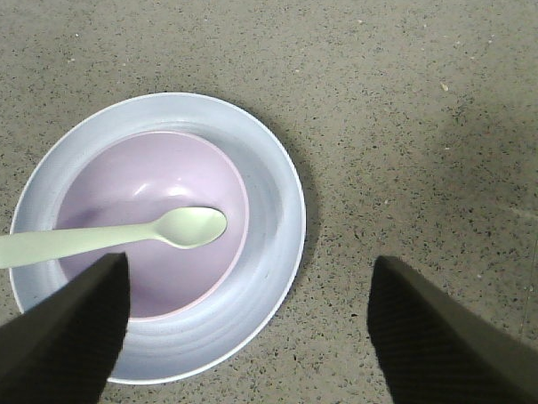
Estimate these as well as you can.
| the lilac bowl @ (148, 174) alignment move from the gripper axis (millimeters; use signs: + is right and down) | -82, 57 |
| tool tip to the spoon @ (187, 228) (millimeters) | 220 |
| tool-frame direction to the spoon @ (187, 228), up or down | down |
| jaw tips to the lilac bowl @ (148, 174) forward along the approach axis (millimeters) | 228 |
